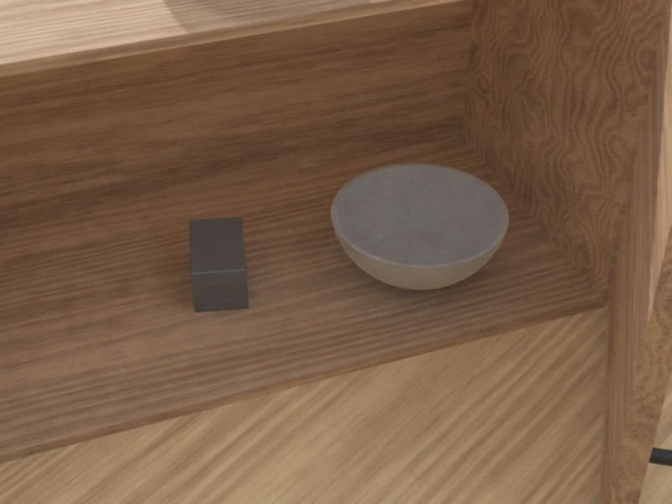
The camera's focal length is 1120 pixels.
- What is the range offset of the bowl near (419, 224) behind the point at (159, 461)?
- Roughly 14.8 cm.
- What is the range offset of the point at (480, 147) behind the block near (218, 265)?
- Roughly 14.9 cm.
- What is the range offset of the point at (411, 241) behind the point at (63, 478)?
- Roughly 14.7 cm.
